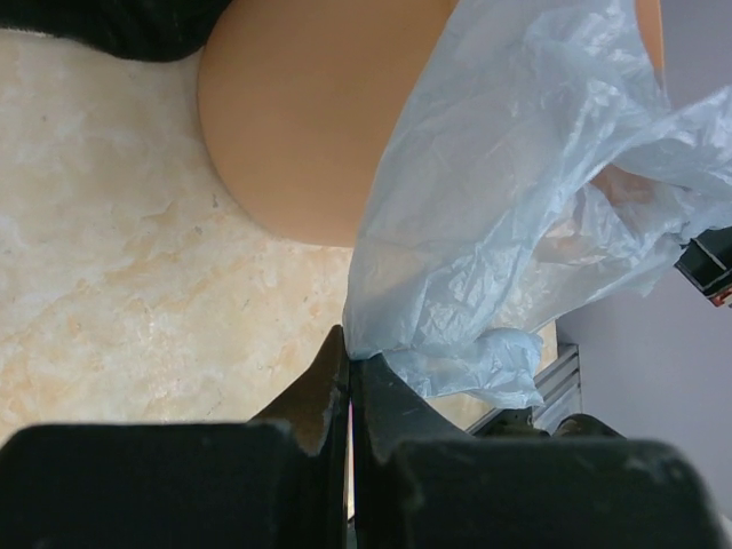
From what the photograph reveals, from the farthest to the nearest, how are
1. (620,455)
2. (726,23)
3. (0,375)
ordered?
1. (726,23)
2. (0,375)
3. (620,455)

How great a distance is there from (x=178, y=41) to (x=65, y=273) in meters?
0.17

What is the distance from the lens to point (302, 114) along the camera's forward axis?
274 mm

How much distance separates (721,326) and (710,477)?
0.820 ft

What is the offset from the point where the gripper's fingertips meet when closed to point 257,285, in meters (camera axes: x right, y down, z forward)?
(-0.082, -0.011, 0.245)

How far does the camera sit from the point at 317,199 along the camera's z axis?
1.017ft

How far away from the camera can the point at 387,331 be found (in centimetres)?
12.0

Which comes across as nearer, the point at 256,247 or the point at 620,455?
the point at 620,455

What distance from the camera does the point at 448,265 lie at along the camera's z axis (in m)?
0.12

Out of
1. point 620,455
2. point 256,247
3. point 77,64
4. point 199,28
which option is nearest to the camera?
point 620,455

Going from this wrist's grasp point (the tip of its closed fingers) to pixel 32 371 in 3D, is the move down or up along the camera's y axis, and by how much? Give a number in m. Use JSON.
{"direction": "down", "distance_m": 0.037}

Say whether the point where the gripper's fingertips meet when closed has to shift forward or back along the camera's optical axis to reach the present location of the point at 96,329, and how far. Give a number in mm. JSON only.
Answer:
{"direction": "forward", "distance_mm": 155}

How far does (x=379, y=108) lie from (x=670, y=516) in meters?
0.23

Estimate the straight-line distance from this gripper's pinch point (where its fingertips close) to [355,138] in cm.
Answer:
14.4

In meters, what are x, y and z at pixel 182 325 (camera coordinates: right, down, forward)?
(-0.130, 0.036, 0.346)

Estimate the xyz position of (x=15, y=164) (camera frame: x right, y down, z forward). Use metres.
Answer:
(-0.199, -0.063, 0.272)

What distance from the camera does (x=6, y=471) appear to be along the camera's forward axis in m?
0.03

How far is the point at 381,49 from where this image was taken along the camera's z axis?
229 millimetres

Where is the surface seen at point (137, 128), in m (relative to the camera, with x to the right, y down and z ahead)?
(-0.152, -0.097, 0.323)

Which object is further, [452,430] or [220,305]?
[220,305]

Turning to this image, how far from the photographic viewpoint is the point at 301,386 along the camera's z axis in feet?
0.32

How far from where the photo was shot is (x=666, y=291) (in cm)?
78.0

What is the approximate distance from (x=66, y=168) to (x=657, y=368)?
2.833 ft

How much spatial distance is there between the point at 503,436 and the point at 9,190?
1.940ft

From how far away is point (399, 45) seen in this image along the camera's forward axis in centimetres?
22.1

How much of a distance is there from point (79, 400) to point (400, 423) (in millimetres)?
289

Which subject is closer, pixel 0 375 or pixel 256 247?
pixel 0 375
